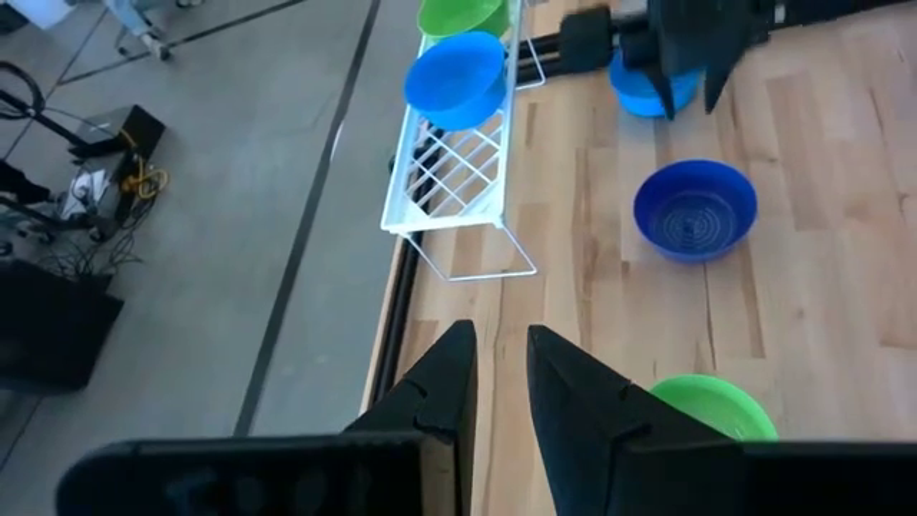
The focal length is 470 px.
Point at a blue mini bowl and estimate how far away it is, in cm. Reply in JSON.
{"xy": [695, 202], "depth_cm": 53.2}
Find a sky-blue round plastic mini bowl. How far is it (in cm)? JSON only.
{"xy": [453, 83], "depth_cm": 53.8}
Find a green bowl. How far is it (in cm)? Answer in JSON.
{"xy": [705, 396], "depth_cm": 42.5}
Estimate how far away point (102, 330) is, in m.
2.245
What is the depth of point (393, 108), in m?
2.194
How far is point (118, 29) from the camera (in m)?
4.225
